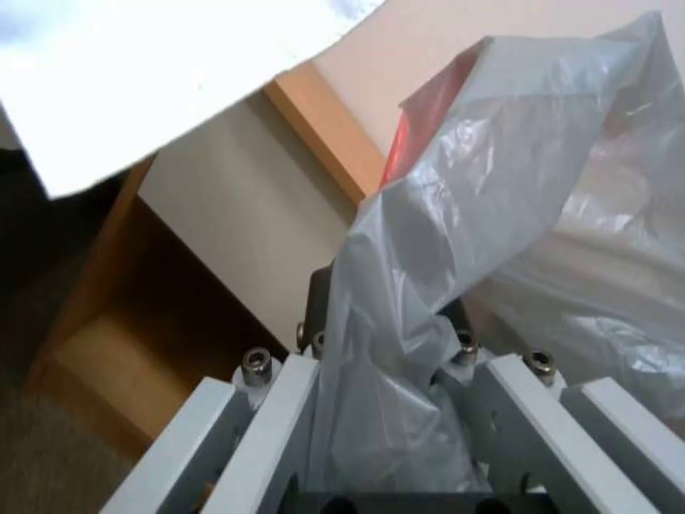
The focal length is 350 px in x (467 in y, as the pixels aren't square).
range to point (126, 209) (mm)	332
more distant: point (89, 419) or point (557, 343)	point (89, 419)
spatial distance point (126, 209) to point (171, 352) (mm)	245
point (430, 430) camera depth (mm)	91
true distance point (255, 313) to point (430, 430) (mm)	287
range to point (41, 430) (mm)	414
